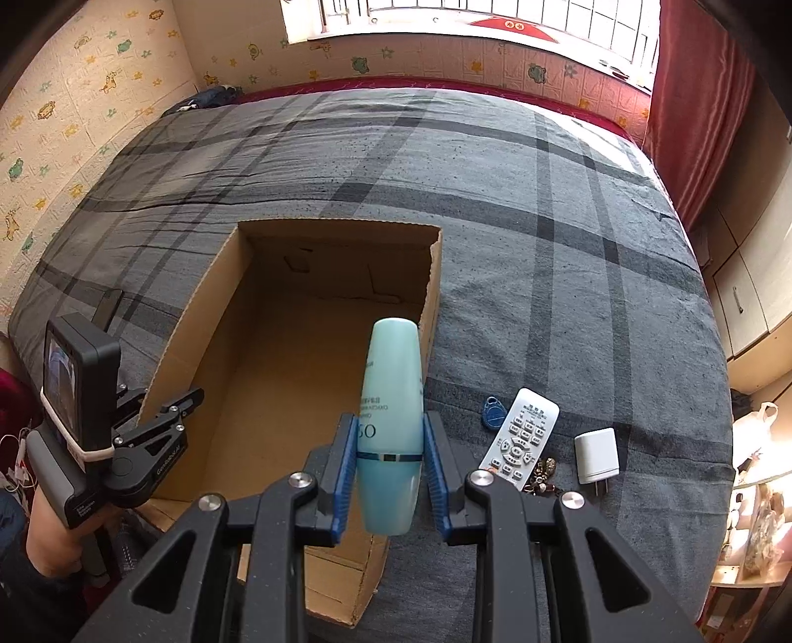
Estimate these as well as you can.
To end up at the cardboard box @ x=322, y=307, does the light blue bottle have to move farther from the camera or closer to it?
farther
Does the width of the light blue bottle fall short of 0.01 m? (Y/N)
N
Picture-wise, does getting the light blue bottle to the cardboard box @ x=322, y=307 require moving it down or up?
up
